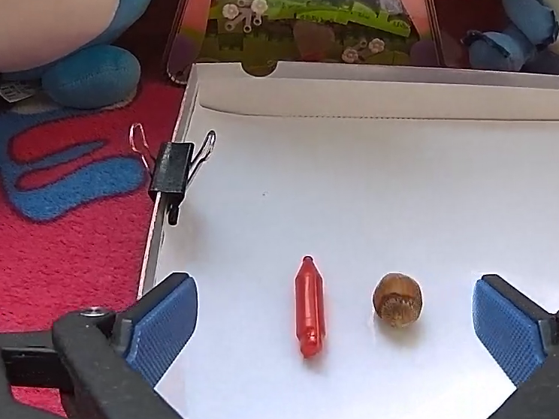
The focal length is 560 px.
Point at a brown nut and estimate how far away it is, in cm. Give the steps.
Position in the image: (399, 297)
Edge pixels: (397, 272), (397, 328)
Span in the image = 328 − 272 = 56 px
True span ≈ 2.2 cm
Distance from the camera = focal length × true span ÷ span in the image = 560 × 2.2 ÷ 56 = 22.0 cm
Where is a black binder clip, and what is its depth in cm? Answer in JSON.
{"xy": [175, 166], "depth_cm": 23.1}
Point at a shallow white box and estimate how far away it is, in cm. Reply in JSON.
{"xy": [418, 103], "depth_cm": 32.9}
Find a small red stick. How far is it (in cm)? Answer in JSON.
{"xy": [310, 308], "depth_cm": 21.0}
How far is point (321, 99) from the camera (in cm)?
32.2
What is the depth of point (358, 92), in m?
0.323
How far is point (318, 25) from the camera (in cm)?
34.6
